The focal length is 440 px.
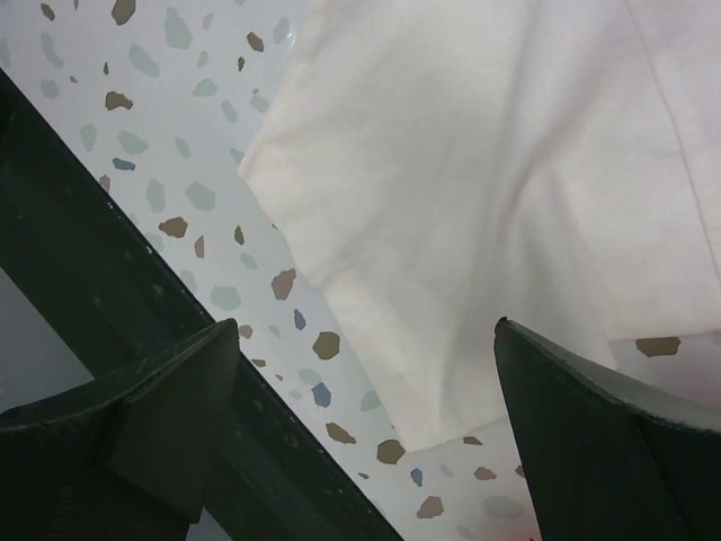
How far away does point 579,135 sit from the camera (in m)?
0.174

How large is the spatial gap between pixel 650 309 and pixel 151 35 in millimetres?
268

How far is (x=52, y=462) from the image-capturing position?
6.2cm

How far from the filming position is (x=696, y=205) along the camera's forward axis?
0.168 m

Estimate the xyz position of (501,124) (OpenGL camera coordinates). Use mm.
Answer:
(54, 63, -182)

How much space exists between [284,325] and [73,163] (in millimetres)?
161

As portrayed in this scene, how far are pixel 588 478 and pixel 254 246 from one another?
193 mm

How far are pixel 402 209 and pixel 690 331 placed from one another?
13.2cm

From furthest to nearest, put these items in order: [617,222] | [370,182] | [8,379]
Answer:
[8,379] > [370,182] > [617,222]

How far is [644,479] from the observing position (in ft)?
0.225

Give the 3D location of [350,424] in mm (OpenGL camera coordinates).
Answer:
(-11, -83, -252)

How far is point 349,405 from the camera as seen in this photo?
24.8cm

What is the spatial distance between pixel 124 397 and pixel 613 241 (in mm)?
180

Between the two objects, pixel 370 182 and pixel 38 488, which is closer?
pixel 38 488

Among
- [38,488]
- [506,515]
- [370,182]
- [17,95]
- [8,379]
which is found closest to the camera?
[38,488]

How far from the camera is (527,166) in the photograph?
183mm

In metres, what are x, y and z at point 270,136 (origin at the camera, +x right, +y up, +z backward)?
(-0.048, 0.069, -0.217)

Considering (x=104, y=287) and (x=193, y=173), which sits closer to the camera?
(x=193, y=173)

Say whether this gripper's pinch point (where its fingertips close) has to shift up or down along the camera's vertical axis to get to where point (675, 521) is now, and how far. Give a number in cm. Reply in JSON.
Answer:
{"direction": "down", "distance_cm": 1.8}

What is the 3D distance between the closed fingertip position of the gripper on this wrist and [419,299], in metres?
0.072

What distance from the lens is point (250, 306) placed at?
25.0 cm

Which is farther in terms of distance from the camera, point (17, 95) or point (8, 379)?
point (8, 379)

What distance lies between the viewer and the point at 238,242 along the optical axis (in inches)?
9.48

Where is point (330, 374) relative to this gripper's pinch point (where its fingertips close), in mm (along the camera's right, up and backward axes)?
(-20, -36, -97)

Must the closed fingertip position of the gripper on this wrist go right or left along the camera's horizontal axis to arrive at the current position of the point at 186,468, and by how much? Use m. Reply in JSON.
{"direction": "left", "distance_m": 0.043}

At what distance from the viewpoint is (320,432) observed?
0.261 m

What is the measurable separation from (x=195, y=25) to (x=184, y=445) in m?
0.199
